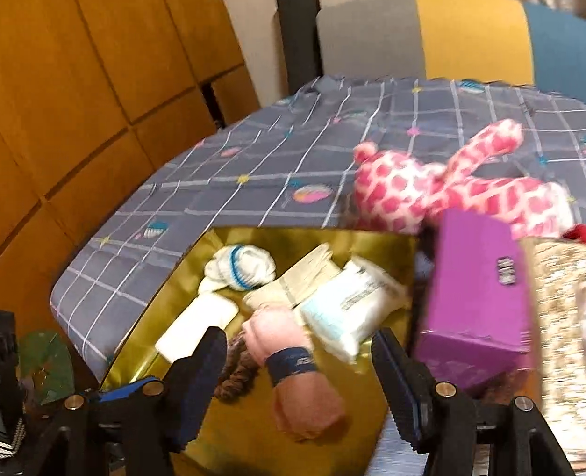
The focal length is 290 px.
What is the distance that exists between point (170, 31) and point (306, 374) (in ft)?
4.01

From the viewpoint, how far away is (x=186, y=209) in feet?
1.81

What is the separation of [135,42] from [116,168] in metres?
0.47

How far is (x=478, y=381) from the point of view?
0.14 m

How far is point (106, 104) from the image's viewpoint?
70.4cm

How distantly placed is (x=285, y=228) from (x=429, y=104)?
52.6cm

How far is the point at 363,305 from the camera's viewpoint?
252 mm

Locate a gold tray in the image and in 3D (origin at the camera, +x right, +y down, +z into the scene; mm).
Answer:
(253, 452), at (-35, 184, 196)

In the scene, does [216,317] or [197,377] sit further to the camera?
[216,317]

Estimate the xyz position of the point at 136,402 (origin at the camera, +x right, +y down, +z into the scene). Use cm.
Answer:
(-4.5, 4.6, 6.3)

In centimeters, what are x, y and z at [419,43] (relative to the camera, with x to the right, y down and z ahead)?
(40.0, -63.6, 70.4)

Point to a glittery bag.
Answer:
(585,363)

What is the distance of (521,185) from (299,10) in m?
1.10

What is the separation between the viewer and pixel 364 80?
2.751 ft

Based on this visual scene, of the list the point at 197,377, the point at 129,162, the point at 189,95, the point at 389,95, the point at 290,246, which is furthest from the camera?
the point at 189,95

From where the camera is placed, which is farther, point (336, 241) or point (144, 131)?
point (144, 131)

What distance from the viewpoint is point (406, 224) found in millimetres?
278

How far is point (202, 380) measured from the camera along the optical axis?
8.2 cm

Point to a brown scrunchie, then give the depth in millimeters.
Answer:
[235, 372], 245 millimeters

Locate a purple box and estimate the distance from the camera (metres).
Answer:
(473, 302), 0.128 metres

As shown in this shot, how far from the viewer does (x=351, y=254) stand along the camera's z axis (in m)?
0.31

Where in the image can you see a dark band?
(296, 368)

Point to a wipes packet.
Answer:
(347, 307)
